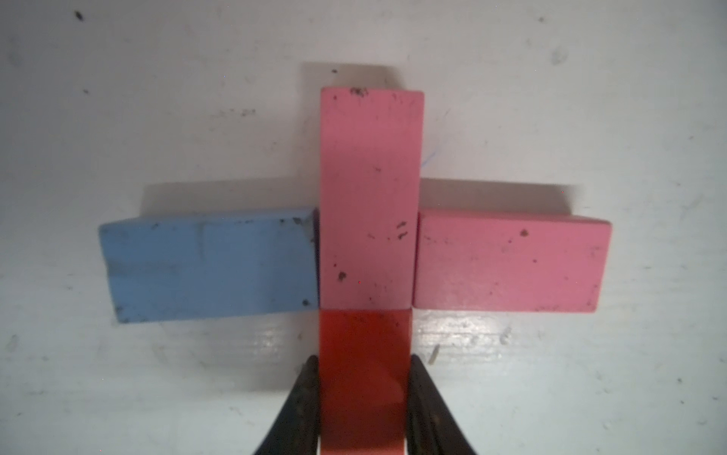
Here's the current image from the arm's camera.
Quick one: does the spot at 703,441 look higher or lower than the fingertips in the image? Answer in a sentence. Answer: In the image, the spot at 703,441 appears lower than the fingertips.
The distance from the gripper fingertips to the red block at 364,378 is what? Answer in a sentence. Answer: I'd put it at 1.9 centimetres.
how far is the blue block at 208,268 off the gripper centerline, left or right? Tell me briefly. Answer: About 4.4 centimetres to the left, I think.
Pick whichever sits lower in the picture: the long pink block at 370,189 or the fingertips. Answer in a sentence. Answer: The fingertips are lower in the picture.
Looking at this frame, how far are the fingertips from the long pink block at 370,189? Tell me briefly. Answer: Looks like 6.4 centimetres.
